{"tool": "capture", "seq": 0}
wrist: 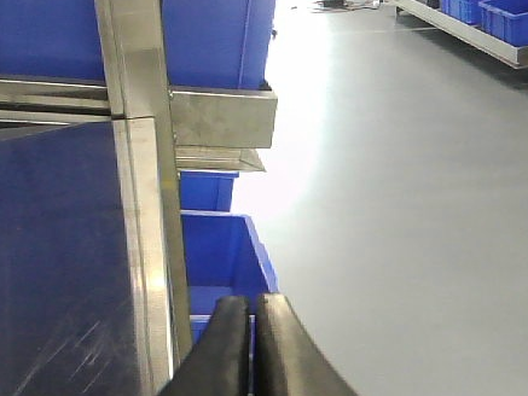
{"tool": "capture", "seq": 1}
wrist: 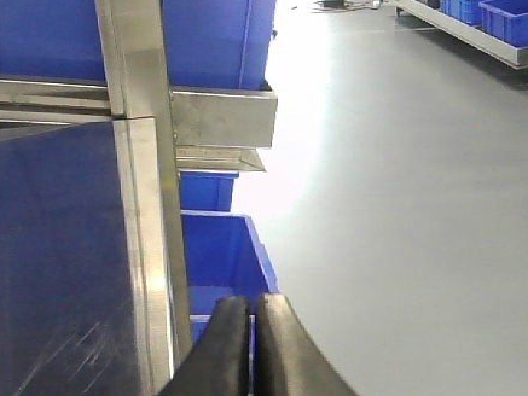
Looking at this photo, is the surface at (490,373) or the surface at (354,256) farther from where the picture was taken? the surface at (354,256)
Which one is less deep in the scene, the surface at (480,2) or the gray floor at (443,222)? the gray floor at (443,222)
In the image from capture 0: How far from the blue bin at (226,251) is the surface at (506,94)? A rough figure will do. 2.3 metres
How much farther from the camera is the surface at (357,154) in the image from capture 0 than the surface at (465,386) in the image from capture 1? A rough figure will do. 1.1 metres
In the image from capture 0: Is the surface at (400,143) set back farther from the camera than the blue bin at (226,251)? yes
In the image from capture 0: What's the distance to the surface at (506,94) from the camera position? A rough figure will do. 3.0 metres
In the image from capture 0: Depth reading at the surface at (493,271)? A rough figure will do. 1.7 metres
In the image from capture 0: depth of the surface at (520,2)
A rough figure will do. 3.2 metres
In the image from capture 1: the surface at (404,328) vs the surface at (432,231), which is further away the surface at (432,231)
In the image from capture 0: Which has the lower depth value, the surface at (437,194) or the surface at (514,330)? the surface at (514,330)
